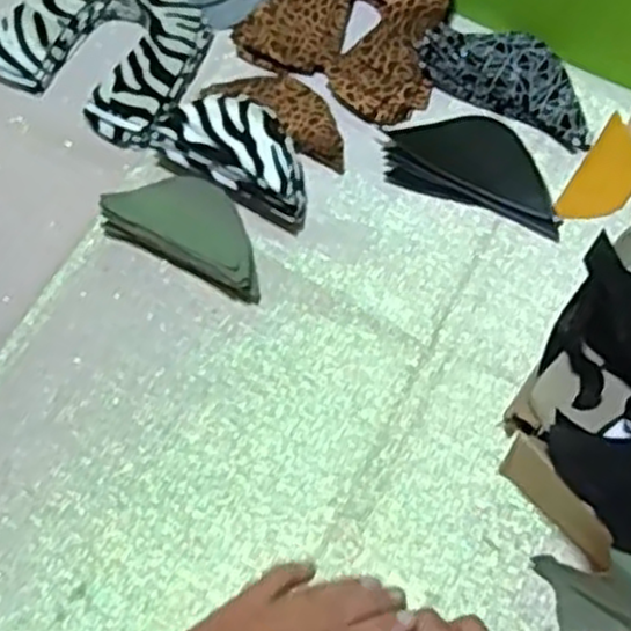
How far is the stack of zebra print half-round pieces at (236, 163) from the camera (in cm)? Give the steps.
Edges: (153, 125), (307, 212)
True size ≈ 13.0 cm
Size in the image = √((307 − 153)² + (212 − 125)²) = 177 px
Focal length ≈ 890 px
Distance from the camera = focal length × true size ÷ size in the image = 890 × 13.0 ÷ 177 = 65.4 cm
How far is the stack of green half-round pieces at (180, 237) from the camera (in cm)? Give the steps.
Edges: (100, 199), (258, 279)
True size ≈ 12.6 cm
Size in the image = √((258 − 100)² + (279 − 199)²) = 177 px
Distance from the camera = focal length × true size ÷ size in the image = 890 × 12.6 ÷ 177 = 63.4 cm
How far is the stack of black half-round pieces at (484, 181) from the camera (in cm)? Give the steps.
Edges: (385, 132), (549, 190)
True size ≈ 13.4 cm
Size in the image = √((549 − 385)² + (190 − 132)²) = 174 px
Distance from the camera = focal length × true size ÷ size in the image = 890 × 13.4 ÷ 174 = 68.5 cm
